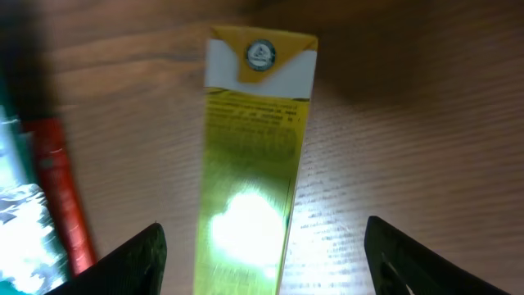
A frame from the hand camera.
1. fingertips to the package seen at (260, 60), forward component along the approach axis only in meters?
approx. 0.026 meters
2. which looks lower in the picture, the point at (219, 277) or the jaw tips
the point at (219, 277)
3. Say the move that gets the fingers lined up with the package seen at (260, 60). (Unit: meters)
0.000 meters right, 0.060 meters up
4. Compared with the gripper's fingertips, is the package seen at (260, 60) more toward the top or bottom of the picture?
top
